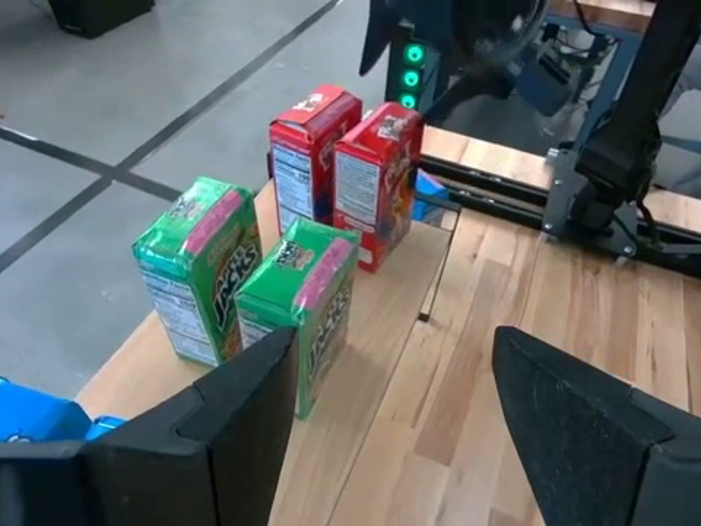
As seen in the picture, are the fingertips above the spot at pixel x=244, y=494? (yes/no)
yes
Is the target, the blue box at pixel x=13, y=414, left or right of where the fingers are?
left
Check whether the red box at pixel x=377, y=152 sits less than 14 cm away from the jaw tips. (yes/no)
no
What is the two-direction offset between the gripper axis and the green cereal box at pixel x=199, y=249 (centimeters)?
left 10.1 cm, down 2.7 cm
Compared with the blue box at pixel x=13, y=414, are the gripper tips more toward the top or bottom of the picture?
top
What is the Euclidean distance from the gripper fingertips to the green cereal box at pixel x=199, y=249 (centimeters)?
19.0 cm
